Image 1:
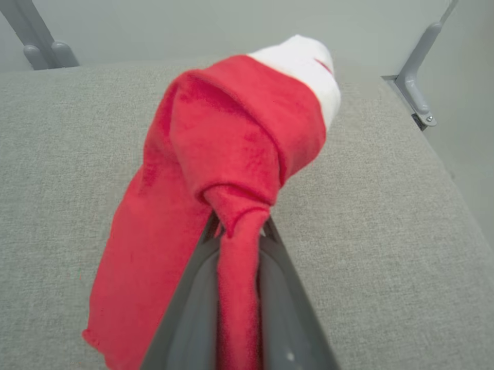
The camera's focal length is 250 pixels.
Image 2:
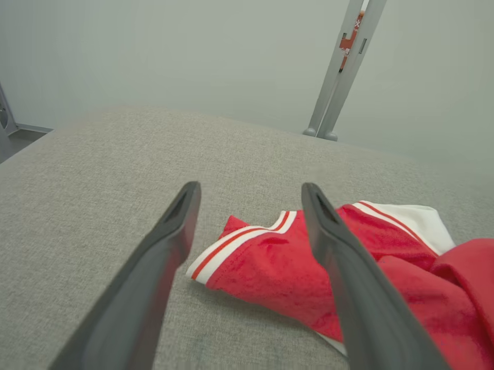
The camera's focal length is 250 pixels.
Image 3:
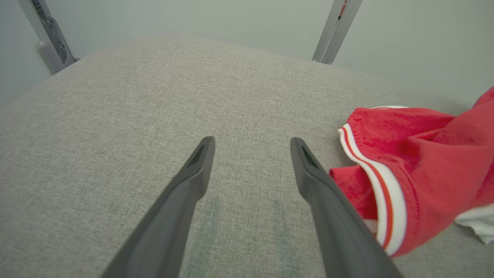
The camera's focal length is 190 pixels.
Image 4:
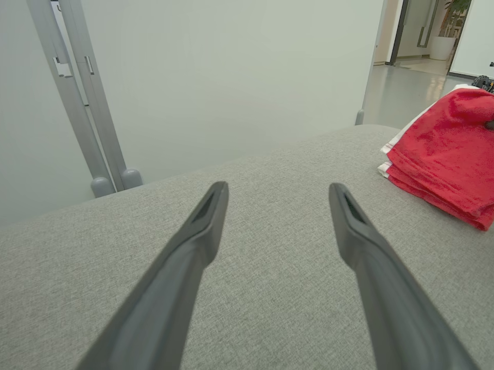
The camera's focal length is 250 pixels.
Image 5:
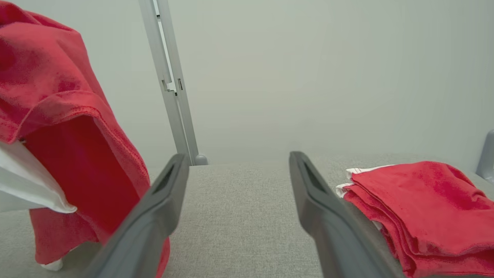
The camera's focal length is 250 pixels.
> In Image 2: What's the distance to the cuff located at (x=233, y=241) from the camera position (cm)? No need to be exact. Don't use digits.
eighteen centimetres
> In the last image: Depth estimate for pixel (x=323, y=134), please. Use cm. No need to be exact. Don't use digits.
eighty-three centimetres
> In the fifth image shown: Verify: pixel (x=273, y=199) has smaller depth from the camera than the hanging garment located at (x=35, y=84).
no
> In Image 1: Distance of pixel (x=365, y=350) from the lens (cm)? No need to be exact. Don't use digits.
seventeen centimetres
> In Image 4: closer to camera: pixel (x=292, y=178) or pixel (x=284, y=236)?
pixel (x=284, y=236)
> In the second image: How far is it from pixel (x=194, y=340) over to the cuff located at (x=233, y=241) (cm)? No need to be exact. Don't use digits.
seven centimetres
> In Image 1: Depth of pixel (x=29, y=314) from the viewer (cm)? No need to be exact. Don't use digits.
sixteen centimetres
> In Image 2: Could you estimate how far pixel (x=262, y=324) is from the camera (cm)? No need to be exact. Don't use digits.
nineteen centimetres
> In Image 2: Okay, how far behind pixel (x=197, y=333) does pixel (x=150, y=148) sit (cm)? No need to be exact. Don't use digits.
fifteen centimetres
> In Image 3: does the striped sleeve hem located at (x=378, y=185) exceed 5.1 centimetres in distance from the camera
yes
